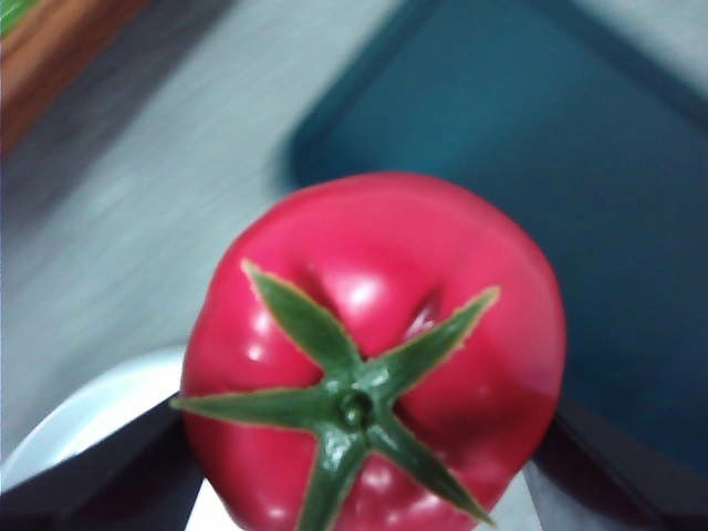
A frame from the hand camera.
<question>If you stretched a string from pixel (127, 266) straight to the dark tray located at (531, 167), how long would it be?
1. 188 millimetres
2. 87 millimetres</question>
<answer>1.</answer>
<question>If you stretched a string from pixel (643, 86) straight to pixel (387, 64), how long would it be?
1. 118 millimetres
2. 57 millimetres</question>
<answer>1.</answer>
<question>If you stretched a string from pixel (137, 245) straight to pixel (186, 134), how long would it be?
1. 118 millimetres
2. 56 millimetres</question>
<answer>2.</answer>
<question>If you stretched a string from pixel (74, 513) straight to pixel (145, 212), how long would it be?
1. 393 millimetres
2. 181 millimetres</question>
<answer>2.</answer>
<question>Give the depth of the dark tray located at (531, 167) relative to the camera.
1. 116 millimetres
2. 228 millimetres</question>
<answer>2.</answer>
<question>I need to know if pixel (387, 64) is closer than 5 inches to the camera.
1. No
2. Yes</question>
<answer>1.</answer>
